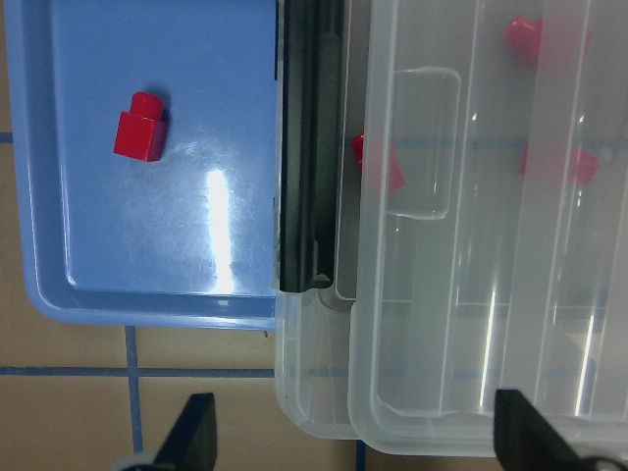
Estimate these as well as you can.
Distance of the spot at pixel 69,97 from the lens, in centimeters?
Depth: 41.9 centimeters.

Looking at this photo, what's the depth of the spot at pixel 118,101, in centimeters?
Estimated at 42.0 centimeters.

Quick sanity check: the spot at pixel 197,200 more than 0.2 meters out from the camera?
Yep

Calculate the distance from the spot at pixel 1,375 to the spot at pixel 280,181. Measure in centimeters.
approx 41.4 centimeters

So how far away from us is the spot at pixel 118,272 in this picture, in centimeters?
Somewhere near 45.2 centimeters.

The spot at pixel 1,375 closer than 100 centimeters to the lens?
Yep

